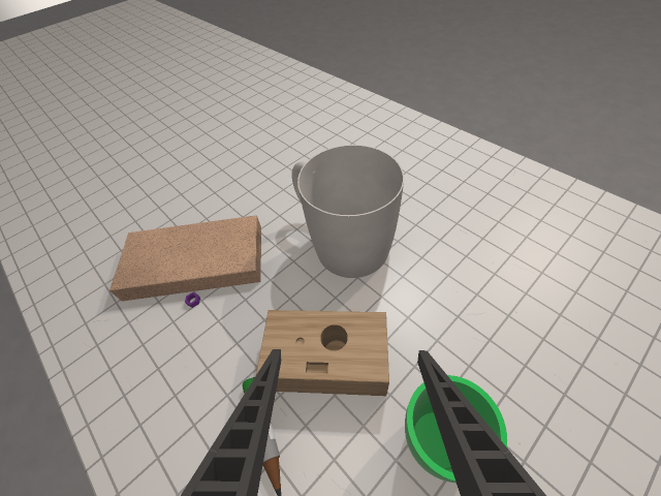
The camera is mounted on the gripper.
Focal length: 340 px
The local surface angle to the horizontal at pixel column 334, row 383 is 88°.
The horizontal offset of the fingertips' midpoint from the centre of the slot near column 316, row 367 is 44 mm.
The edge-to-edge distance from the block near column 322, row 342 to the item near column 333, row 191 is 54 mm.
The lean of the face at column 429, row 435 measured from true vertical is 90°.
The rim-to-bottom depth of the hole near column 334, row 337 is 34 mm.
